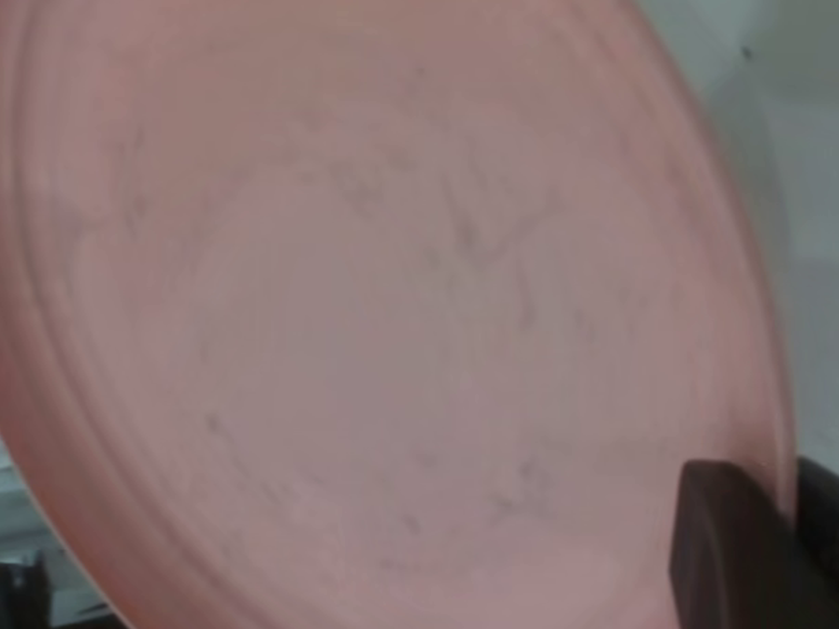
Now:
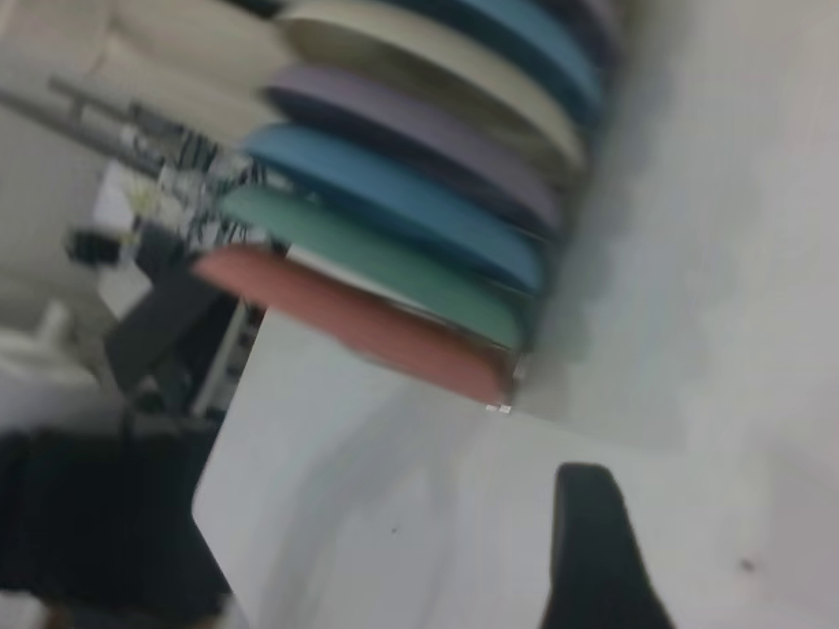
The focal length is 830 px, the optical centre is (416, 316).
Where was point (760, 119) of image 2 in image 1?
out of view
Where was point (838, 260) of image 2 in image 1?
out of view
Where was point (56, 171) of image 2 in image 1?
out of view
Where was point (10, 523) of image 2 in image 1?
out of view
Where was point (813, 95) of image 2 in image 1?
out of view
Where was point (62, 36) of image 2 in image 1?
out of view
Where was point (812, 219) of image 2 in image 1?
out of view
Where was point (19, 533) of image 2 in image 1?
out of view
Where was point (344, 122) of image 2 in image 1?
out of view
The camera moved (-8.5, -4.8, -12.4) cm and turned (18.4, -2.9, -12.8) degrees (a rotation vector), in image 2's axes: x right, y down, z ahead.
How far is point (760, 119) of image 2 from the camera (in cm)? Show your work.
Same point in image 1: out of view, so can't triangulate
Estimated depth ≈ 42.7 cm
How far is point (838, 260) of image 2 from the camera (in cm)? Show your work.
Same point in image 1: out of view, so can't triangulate
Estimated depth ≈ 36.4 cm
